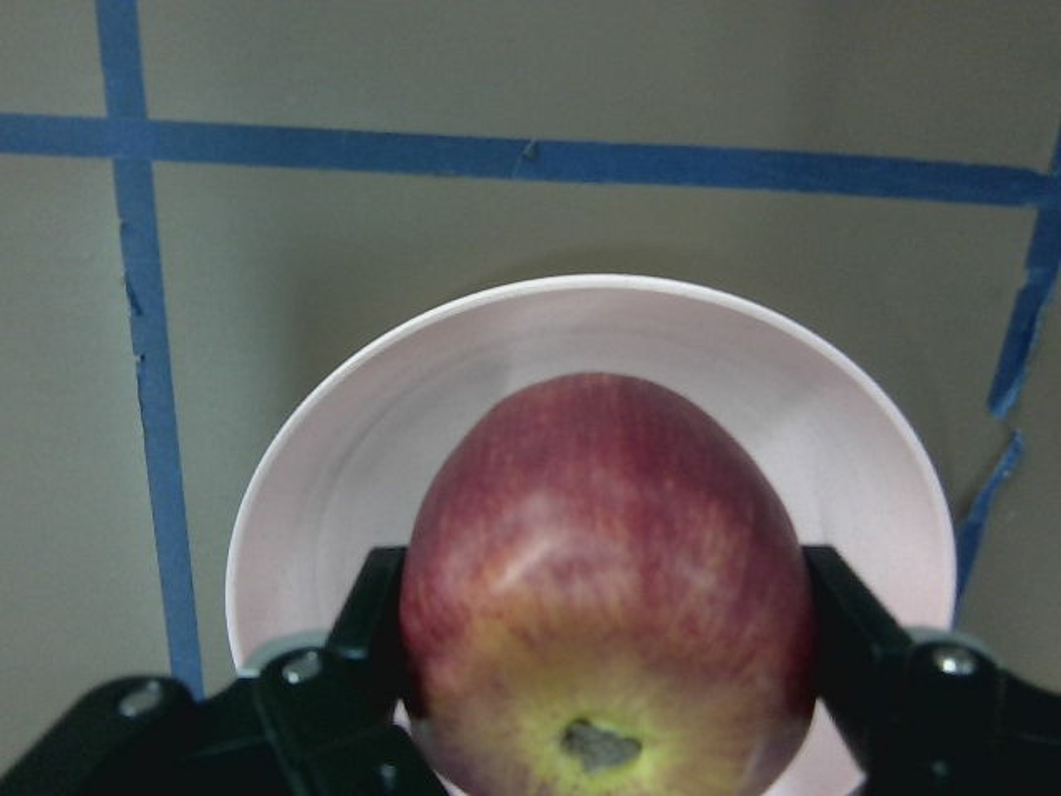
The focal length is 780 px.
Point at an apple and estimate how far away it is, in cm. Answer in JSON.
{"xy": [605, 612], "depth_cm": 11.1}
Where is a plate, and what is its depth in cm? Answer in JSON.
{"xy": [340, 481], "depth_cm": 21.2}
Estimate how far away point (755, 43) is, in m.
0.189
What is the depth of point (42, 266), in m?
0.204
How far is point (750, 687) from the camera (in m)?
0.113
